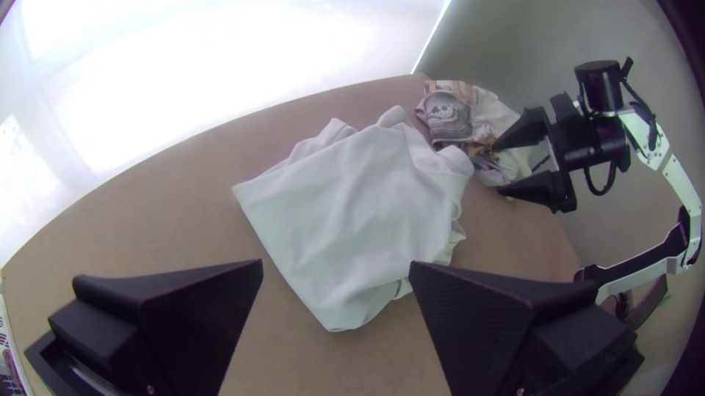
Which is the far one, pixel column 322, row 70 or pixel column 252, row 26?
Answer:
I'd go with pixel column 322, row 70.
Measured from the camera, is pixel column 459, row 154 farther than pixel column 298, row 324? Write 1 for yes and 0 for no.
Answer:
1
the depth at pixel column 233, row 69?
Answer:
52.7 cm, roughly.
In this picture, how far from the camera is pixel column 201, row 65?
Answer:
About 45.9 cm.
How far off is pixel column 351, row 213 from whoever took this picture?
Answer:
It's 29.7 cm away.
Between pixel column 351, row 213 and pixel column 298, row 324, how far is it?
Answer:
Close to 14.8 cm.
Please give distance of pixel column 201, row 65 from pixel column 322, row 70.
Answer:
It comes to 38.0 cm.
